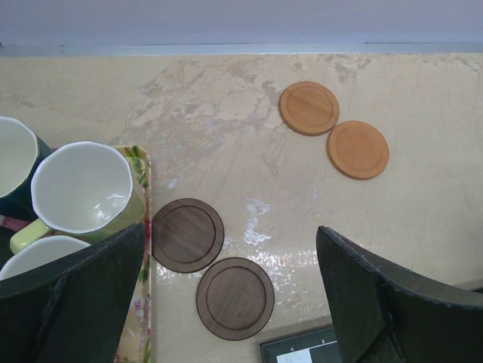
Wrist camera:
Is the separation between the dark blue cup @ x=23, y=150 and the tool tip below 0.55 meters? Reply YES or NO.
YES

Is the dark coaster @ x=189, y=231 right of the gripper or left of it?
left

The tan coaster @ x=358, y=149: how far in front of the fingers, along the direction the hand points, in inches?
9.1 inches

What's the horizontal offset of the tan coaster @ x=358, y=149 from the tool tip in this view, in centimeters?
right 16.8 centimeters

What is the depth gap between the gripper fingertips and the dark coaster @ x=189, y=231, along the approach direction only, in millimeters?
115 millimeters

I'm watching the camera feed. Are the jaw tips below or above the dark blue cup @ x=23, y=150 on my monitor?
below

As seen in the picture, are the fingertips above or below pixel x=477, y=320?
above

